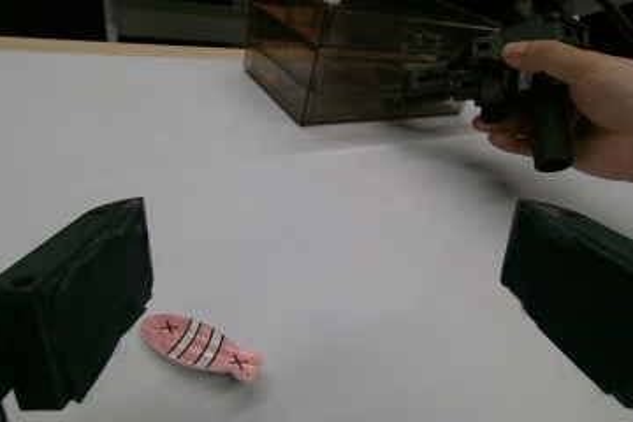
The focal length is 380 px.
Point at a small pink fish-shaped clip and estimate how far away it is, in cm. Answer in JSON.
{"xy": [185, 338], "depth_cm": 16.1}
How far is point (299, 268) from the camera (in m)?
0.215
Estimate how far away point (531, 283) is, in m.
0.089
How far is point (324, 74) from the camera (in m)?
0.328
